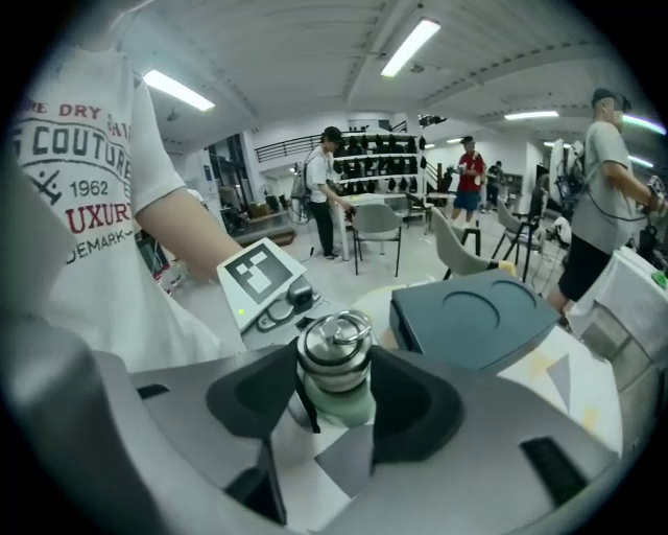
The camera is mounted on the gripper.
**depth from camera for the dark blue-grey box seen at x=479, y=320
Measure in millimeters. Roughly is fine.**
157 millimeters

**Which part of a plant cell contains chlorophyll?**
The chloroplasts

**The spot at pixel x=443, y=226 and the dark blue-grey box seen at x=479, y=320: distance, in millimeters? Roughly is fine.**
684 millimeters

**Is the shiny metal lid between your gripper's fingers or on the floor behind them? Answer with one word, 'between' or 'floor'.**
Between

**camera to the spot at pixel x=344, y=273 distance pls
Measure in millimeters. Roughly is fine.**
1890 millimeters

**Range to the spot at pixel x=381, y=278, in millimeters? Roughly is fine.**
1704 millimeters

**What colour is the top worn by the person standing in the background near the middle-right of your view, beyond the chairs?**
That person's top is red.

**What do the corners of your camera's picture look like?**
The corners are black because the wide fisheye view is round.

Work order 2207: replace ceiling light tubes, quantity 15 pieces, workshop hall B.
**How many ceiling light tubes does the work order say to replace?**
The work order says to replace 15 pieces.

